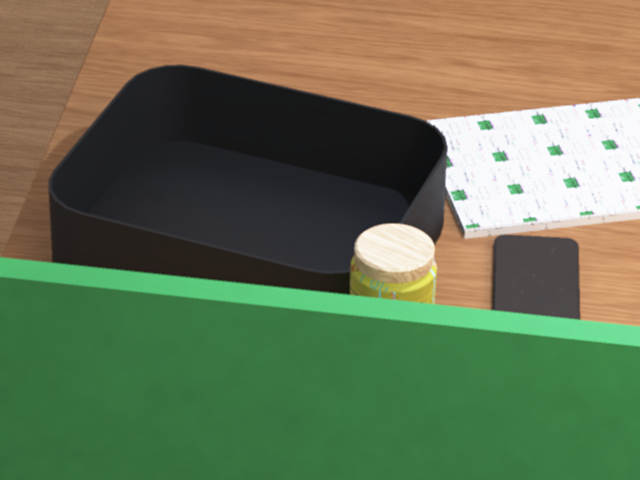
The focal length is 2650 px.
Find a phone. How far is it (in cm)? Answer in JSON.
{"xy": [536, 276], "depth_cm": 224.1}
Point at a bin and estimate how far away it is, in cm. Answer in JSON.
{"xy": [241, 181], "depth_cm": 235.5}
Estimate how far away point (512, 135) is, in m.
2.41
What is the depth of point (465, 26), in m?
2.58
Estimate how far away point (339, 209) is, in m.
2.32
